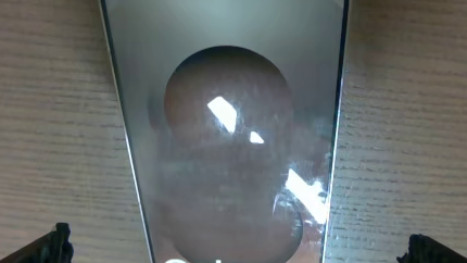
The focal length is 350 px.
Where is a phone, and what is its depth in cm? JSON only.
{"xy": [227, 16], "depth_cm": 10.7}
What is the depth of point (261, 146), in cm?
12.8
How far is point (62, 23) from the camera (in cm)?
11.9
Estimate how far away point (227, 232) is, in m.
0.146
